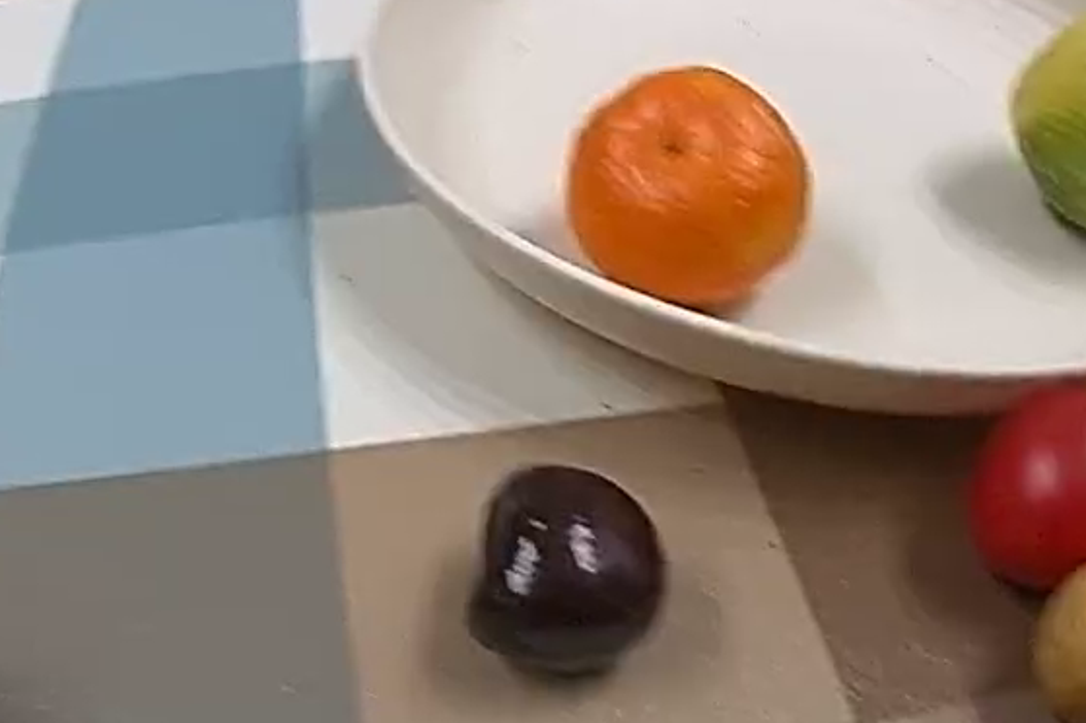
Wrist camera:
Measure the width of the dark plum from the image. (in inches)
1.1

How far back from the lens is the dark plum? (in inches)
6.6

